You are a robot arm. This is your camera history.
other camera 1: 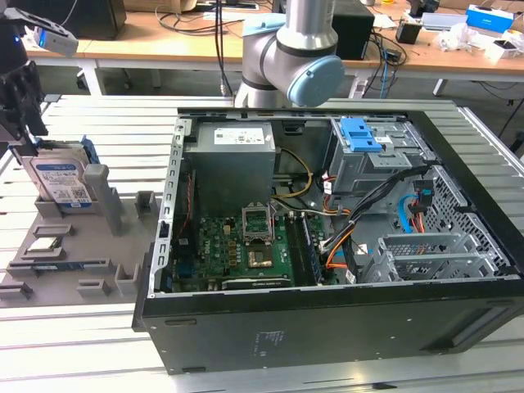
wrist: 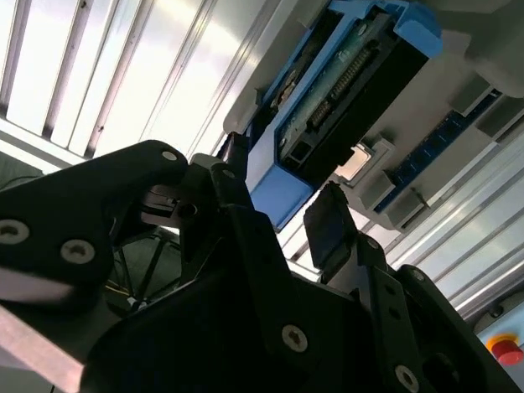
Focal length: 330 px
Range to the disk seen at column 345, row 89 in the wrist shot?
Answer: About 12.7 cm.
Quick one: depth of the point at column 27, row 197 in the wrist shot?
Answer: About 6.8 cm.
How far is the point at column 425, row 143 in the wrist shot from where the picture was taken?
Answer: About 28.9 cm.
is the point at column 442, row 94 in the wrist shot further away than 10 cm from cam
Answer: Yes.
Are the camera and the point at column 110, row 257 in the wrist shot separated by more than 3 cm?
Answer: Yes.
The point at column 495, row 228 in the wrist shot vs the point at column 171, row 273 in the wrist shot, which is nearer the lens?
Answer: The point at column 495, row 228 in the wrist shot.
